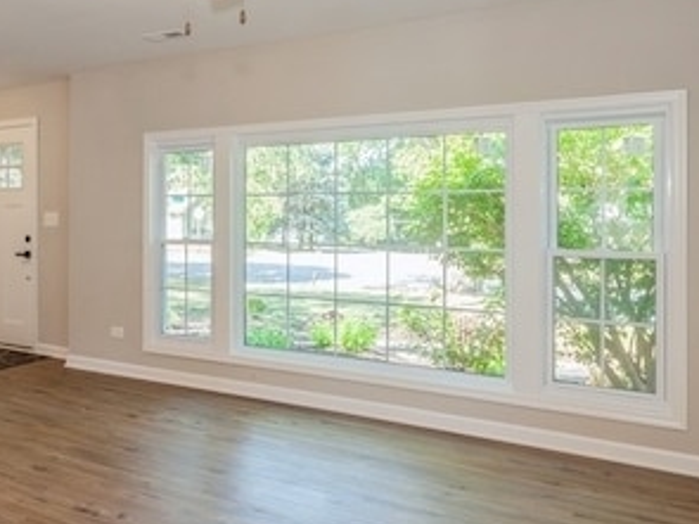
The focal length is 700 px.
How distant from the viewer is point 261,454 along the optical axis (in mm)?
4027

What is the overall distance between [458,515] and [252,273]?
8.09ft

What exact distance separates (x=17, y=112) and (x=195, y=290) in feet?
8.77

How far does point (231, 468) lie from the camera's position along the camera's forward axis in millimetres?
3784

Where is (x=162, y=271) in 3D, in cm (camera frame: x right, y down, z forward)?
(-153, 8, 557)

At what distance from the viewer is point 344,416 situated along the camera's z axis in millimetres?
4863

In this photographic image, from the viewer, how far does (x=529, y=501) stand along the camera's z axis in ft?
12.0

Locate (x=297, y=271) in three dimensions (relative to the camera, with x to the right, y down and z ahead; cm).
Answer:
(-41, 6, 519)

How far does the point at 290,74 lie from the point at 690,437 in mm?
3171

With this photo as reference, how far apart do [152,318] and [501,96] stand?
10.1 feet

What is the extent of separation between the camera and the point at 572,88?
4.28 meters

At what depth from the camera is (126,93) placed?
550cm

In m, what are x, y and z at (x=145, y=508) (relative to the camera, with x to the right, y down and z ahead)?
(-0.95, 1.13, 3.20)

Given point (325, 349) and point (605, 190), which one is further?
point (325, 349)

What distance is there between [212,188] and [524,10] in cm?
246

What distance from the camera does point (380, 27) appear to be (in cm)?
466

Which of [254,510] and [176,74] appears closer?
[254,510]

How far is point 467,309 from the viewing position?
4.72m

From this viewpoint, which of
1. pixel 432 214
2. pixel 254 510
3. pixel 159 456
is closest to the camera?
pixel 254 510

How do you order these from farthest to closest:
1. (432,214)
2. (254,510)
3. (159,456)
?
(432,214) > (159,456) > (254,510)

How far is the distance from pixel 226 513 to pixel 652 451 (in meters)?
2.35

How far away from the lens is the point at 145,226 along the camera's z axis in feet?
18.0
